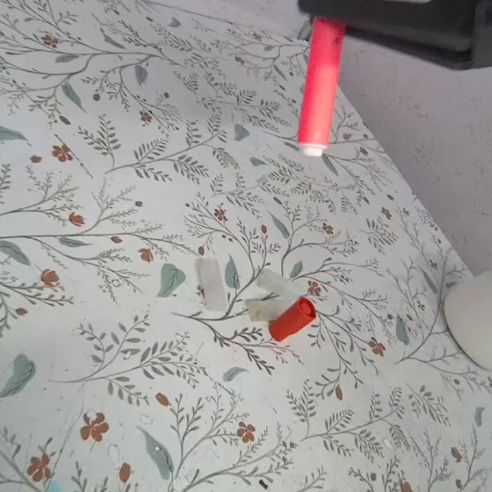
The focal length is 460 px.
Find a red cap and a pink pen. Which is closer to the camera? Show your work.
Red cap: at (301, 312), depth: about 34.2 cm
Pink pen: at (324, 73), depth: about 22.2 cm
Comparison: 22.2 < 34.2
Closer: pink pen
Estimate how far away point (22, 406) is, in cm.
24.9
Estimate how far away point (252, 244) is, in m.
0.408
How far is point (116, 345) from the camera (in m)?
0.294
